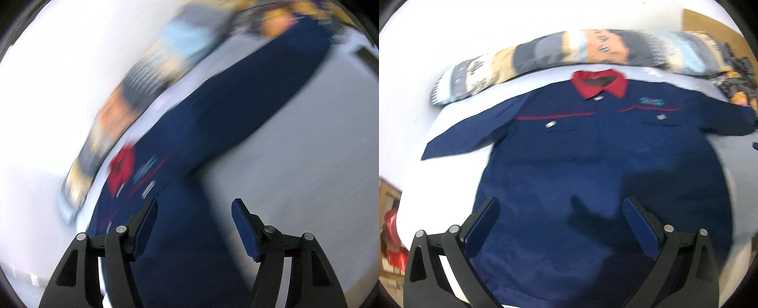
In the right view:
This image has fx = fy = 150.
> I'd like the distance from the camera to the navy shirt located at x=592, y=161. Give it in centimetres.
Roughly 27.3 centimetres.
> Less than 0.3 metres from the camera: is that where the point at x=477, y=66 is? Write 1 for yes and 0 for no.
0
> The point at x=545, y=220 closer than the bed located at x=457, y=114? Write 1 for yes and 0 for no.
1
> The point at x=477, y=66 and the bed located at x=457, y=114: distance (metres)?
I'd say 0.251 metres.
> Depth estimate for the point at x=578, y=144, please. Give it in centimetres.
Roughly 31.1 centimetres.
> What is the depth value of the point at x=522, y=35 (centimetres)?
Close to 74.1 centimetres.
